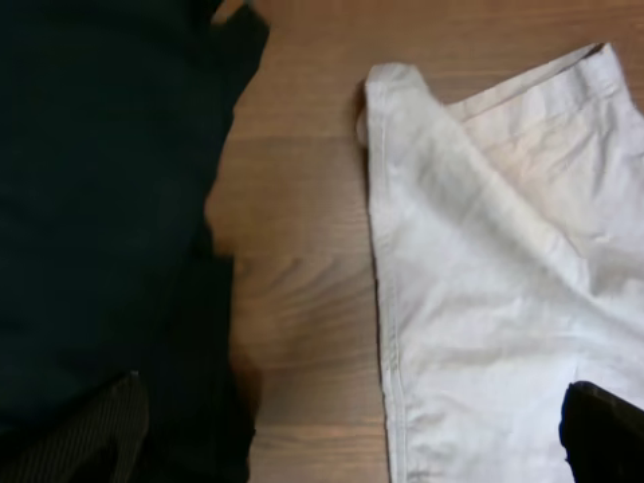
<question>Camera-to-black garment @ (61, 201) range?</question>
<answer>~304 millimetres</answer>
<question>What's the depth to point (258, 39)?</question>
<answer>~324 millimetres</answer>
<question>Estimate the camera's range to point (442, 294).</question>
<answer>~320 millimetres</answer>
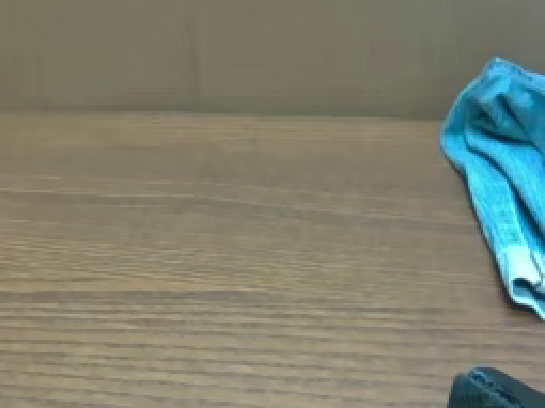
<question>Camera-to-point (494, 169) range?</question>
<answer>~512 millimetres</answer>
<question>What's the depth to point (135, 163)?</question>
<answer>~546 millimetres</answer>
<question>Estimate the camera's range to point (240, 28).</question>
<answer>~595 millimetres</answer>
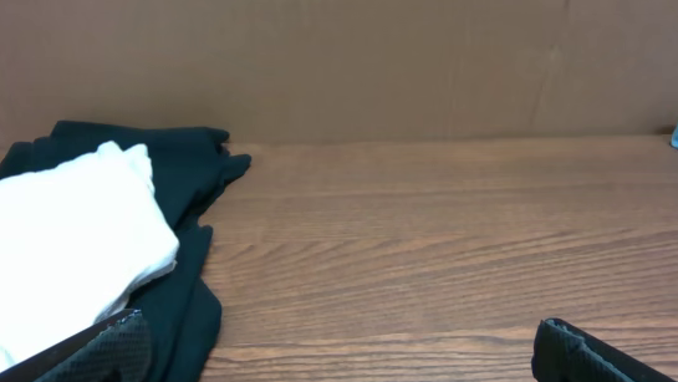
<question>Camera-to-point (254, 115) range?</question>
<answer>~586 millimetres</answer>
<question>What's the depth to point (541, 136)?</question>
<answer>~652 millimetres</answer>
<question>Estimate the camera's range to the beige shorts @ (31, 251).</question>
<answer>~323 millimetres</answer>
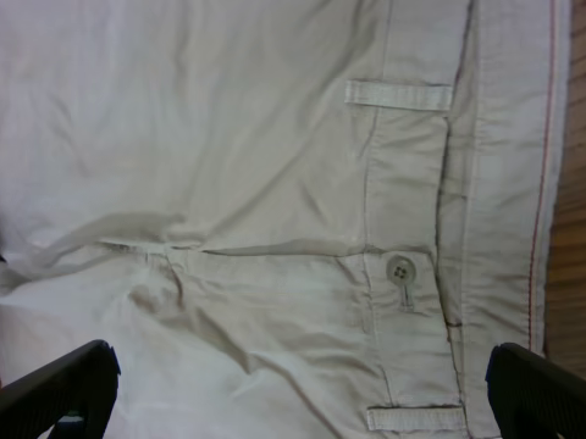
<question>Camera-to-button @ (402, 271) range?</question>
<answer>~231 millimetres</answer>
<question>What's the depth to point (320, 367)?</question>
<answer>~261 millimetres</answer>
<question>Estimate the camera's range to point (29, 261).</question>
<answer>~401 millimetres</answer>
